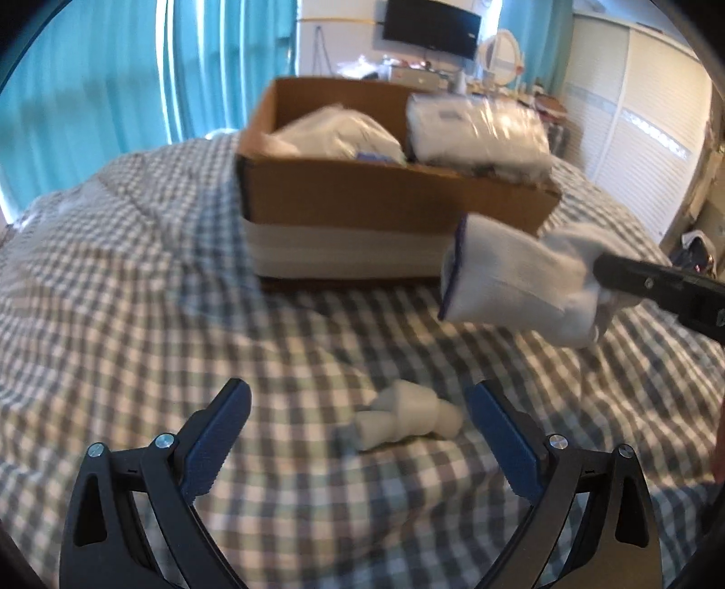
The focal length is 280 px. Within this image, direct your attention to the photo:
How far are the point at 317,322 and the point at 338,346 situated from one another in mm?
22

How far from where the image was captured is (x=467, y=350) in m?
0.18

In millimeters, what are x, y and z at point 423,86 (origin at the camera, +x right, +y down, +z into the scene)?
(383, -1321, 1271)

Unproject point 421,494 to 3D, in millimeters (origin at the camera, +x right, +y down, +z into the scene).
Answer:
(30, 93, 112)

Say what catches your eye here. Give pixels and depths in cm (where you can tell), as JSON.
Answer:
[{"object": "white slatted wardrobe", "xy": [643, 135]}, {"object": "held glove", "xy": [512, 281], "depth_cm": 12.1}, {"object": "box", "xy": [362, 199], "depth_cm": 13.2}]

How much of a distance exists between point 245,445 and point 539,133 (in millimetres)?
246

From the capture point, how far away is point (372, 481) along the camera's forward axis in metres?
0.12

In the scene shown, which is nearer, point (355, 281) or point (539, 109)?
point (355, 281)

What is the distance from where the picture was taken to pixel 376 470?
4.90 inches

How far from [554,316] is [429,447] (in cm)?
9.7

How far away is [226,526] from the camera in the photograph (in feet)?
0.31

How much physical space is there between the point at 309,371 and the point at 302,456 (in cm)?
5.1

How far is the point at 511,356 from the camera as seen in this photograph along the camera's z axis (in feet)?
0.58

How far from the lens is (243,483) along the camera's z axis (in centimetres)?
11.8

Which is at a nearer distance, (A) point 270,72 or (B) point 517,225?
(B) point 517,225

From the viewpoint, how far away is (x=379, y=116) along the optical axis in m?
0.25

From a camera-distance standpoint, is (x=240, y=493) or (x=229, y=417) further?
(x=240, y=493)

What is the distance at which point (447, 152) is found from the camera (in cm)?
12.4
